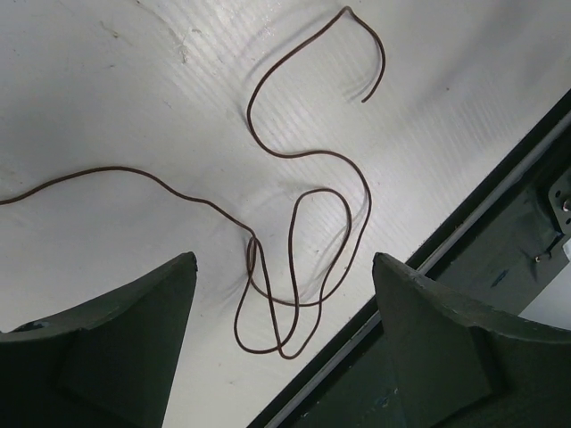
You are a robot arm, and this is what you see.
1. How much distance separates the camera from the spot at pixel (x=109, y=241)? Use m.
0.180 meters
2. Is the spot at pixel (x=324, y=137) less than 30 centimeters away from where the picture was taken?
yes
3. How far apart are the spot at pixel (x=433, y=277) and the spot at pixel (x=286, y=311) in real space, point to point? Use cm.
13.0 centimeters
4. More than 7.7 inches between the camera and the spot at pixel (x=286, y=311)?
yes
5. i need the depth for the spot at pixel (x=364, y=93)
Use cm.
20.1 centimeters
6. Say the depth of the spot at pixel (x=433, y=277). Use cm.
28.8 centimeters
